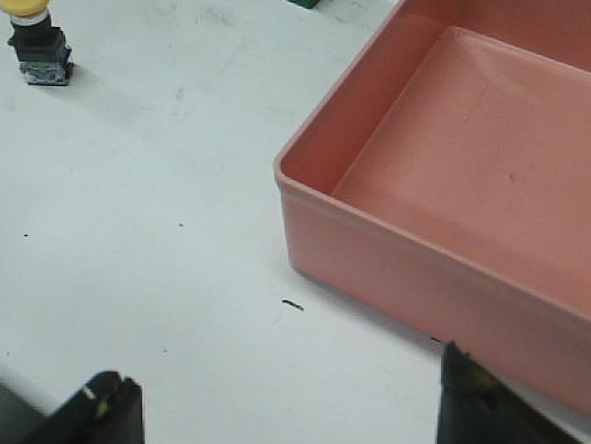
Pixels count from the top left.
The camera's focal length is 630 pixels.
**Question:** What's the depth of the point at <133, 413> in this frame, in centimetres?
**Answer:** Around 10.7 cm

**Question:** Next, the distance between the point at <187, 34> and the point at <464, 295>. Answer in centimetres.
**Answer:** Around 36.2 cm

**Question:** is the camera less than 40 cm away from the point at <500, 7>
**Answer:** No

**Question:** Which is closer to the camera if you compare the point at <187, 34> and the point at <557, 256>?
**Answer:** The point at <557, 256>

